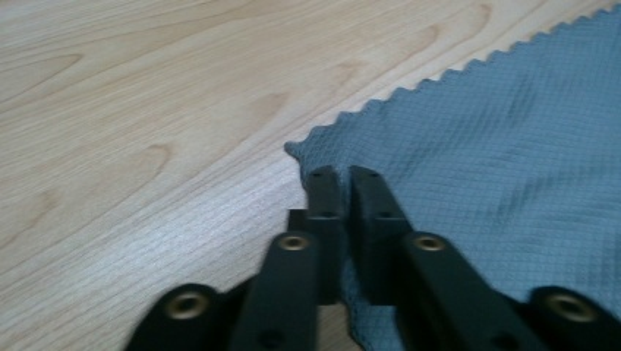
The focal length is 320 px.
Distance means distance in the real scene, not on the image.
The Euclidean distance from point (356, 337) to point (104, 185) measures 101 mm.
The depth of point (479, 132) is 114 mm.
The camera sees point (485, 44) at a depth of 150 mm.
